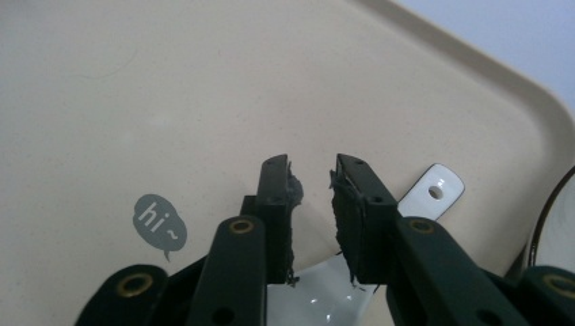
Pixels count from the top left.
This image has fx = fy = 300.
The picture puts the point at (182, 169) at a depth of 15 cm.
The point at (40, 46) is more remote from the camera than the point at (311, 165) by 4 cm.
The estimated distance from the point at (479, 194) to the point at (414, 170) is 3 cm.
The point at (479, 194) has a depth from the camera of 14 cm.
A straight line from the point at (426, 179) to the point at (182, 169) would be 12 cm long.
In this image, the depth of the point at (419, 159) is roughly 14 cm.
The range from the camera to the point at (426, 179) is 14 cm.
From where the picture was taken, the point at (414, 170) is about 14 cm away.
